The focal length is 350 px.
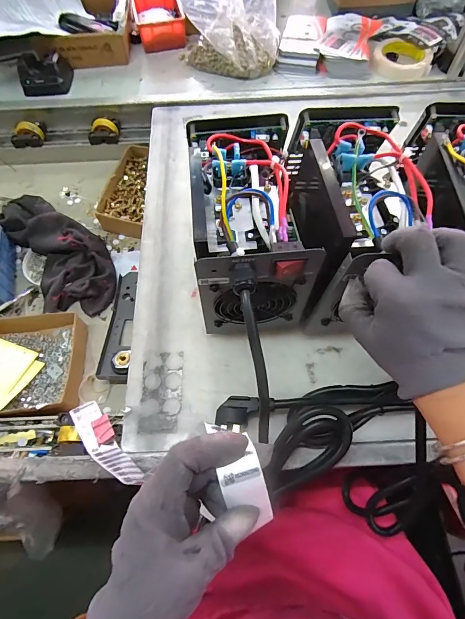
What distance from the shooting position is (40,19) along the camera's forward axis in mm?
699

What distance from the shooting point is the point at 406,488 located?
0.370 m

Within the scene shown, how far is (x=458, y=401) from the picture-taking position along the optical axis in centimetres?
24.9

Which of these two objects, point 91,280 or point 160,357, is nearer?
point 160,357

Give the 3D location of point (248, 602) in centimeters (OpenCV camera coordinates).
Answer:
(1.6, 30.2, 35.5)

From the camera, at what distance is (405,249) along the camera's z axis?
254mm

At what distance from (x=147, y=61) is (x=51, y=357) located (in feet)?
2.043

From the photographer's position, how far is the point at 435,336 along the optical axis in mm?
240

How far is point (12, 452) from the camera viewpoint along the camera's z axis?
0.414 m

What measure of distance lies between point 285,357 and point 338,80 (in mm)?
557

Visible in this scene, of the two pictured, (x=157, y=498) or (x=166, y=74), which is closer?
(x=157, y=498)

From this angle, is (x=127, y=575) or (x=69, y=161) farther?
(x=69, y=161)

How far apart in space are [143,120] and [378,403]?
25.89 inches

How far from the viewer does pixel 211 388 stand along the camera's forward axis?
16.02 inches

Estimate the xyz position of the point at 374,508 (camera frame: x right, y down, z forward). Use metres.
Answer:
(0.159, 0.222, 0.387)

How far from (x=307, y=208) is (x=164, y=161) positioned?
0.282 meters

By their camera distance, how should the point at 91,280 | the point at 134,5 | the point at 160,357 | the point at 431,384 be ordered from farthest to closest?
the point at 134,5
the point at 91,280
the point at 160,357
the point at 431,384

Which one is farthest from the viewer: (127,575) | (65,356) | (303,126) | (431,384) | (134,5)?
(134,5)

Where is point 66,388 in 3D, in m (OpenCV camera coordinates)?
(-0.215, 0.102, 0.449)

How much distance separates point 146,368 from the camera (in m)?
0.418

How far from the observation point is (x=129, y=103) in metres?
0.665

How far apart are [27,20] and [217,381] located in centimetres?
81.1

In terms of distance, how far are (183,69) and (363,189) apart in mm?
536
